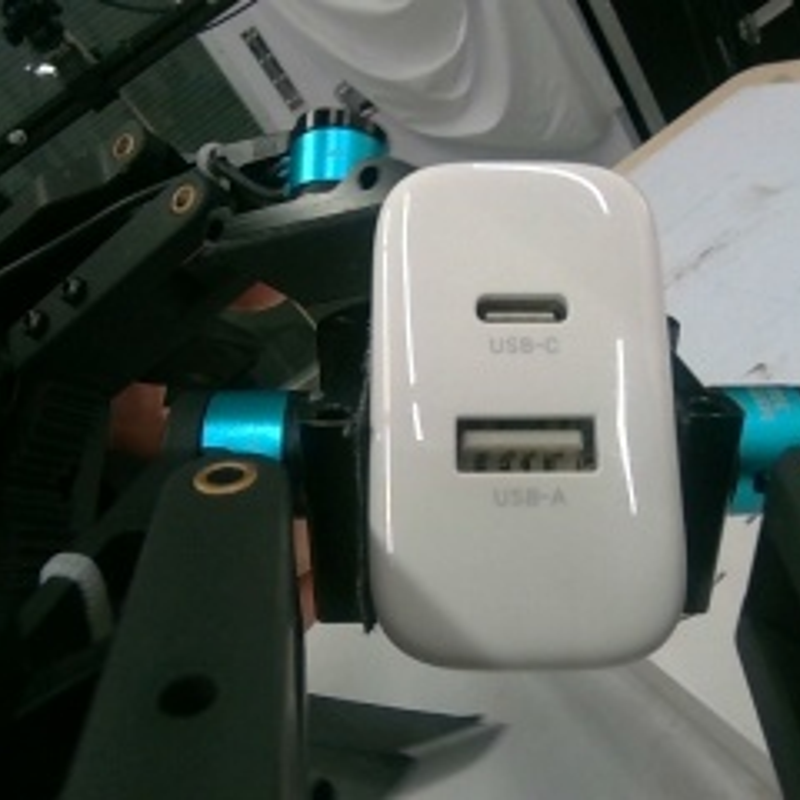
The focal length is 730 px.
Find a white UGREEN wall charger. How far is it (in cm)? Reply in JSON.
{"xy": [525, 461], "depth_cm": 8.4}
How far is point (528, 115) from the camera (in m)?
1.772
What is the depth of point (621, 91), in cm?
174.1
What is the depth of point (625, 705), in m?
0.231
